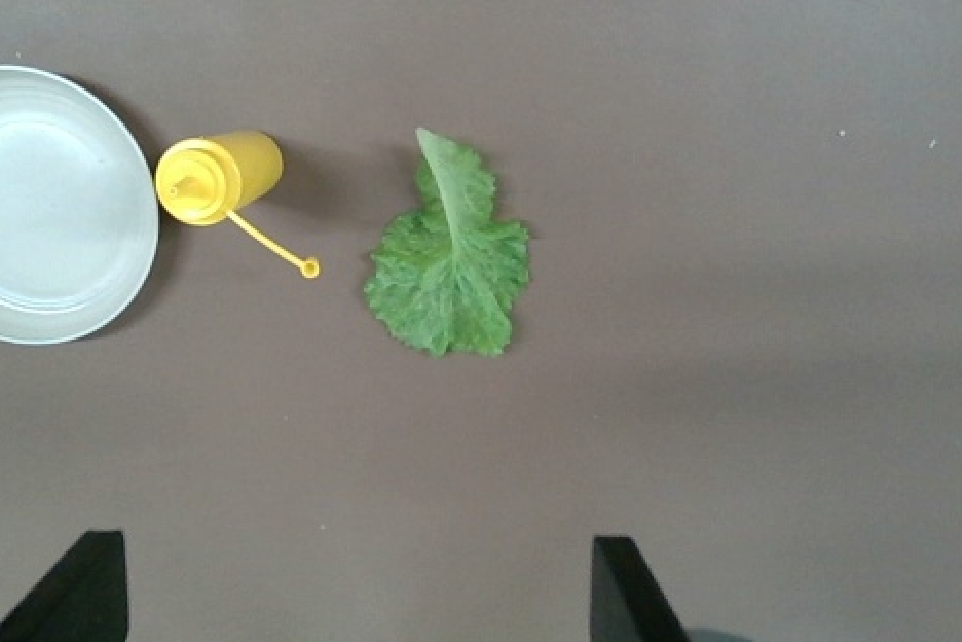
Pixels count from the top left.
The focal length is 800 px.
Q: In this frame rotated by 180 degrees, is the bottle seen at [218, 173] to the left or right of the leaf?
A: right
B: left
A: A
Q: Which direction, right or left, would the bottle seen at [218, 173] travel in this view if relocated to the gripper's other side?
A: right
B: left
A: A
